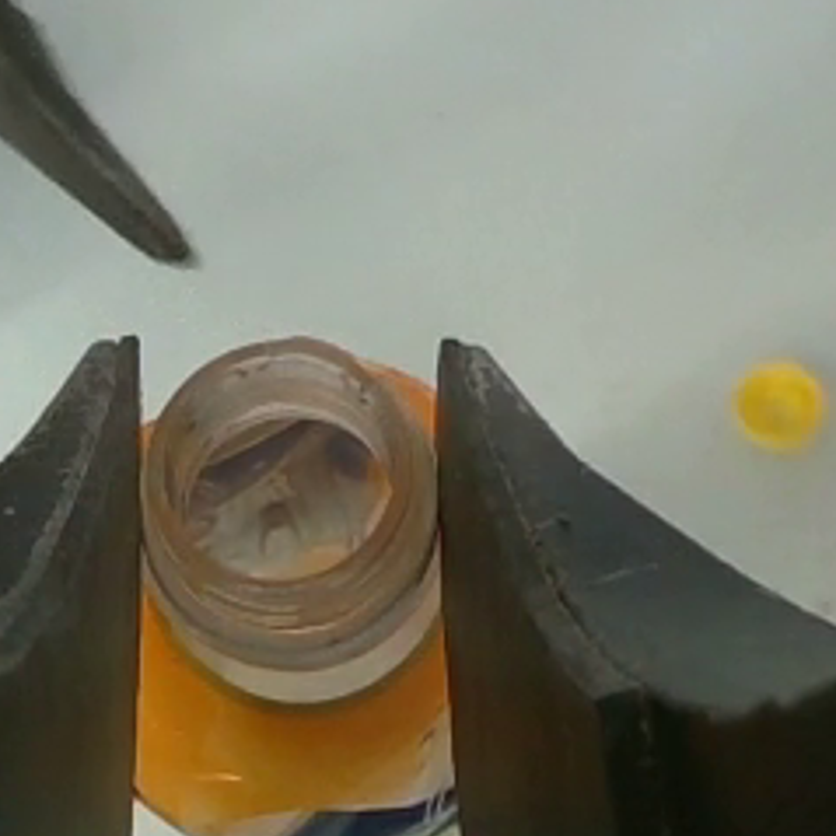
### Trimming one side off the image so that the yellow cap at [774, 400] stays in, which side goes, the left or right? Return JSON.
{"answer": "left"}

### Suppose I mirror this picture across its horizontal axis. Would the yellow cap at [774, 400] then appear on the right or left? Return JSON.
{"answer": "right"}

